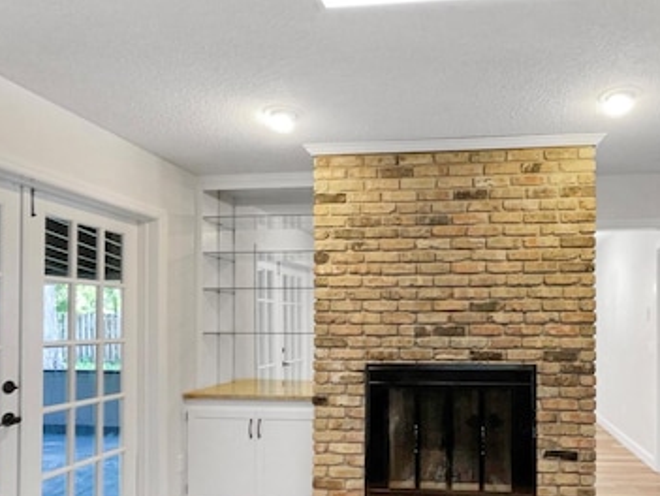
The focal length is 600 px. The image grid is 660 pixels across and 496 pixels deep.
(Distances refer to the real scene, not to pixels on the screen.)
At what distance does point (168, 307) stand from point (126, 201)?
2.52 feet

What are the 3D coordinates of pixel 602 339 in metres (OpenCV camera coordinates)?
(3.37, 1.13, 6.97)

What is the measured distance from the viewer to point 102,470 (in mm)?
3666

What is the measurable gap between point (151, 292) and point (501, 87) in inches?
98.8

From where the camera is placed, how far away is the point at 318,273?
12.2 ft

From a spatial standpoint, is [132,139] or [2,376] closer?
[2,376]

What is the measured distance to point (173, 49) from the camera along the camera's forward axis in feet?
8.15

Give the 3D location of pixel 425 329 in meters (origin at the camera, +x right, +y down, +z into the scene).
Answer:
(0.57, 0.49, 3.50)

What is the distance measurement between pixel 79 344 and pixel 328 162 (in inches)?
67.2

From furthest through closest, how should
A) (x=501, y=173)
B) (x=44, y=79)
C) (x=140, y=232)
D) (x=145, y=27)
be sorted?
1. (x=140, y=232)
2. (x=501, y=173)
3. (x=44, y=79)
4. (x=145, y=27)

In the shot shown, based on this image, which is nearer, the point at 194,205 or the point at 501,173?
the point at 501,173

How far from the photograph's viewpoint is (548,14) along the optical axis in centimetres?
200

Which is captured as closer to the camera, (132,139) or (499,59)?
(499,59)

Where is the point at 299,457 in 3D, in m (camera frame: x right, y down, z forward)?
(-0.18, 1.39, 3.99)

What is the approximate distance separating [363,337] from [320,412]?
0.53 meters

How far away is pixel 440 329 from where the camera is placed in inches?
137

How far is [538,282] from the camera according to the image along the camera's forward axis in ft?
10.9

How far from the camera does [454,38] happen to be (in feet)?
7.31

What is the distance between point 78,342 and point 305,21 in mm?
2227

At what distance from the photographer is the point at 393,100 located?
2.91 metres

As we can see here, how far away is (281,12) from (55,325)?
2110mm

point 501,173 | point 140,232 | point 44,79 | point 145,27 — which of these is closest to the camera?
point 145,27

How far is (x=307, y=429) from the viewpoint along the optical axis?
4009mm
